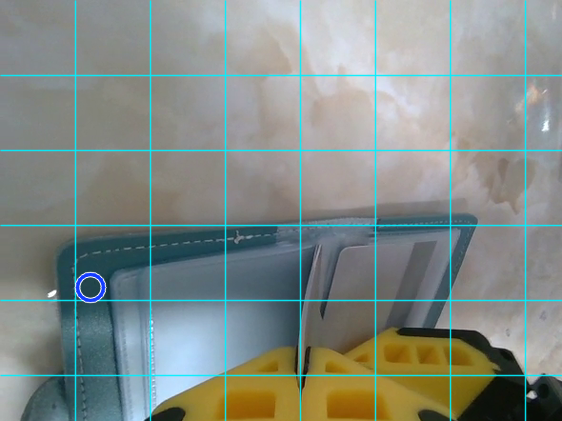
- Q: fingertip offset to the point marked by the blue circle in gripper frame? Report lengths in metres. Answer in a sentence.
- Go 0.054 m to the left, 0.018 m up and 0.009 m forward.
